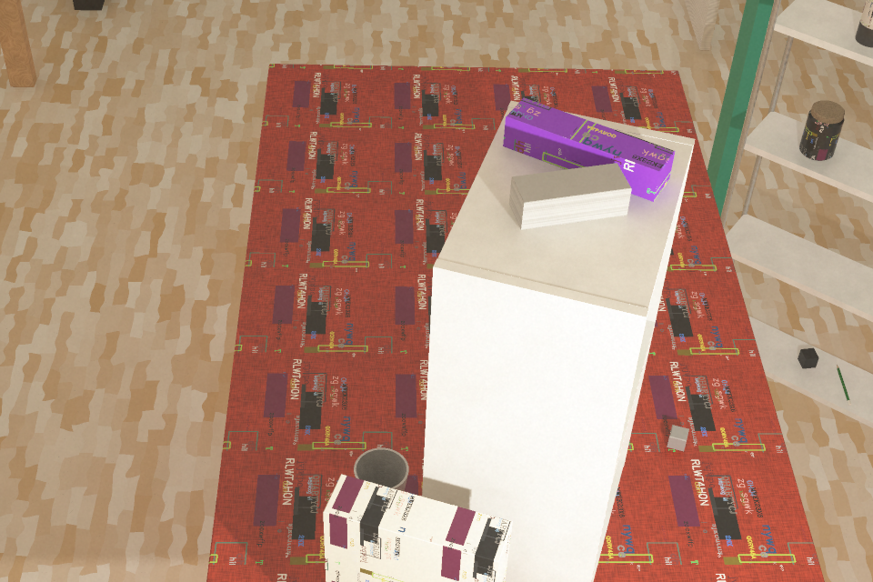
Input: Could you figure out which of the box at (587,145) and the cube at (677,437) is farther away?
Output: the cube
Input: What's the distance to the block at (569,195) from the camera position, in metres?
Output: roughly 1.29m
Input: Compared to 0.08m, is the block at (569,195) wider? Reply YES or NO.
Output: NO
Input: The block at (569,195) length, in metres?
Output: roughly 0.12m
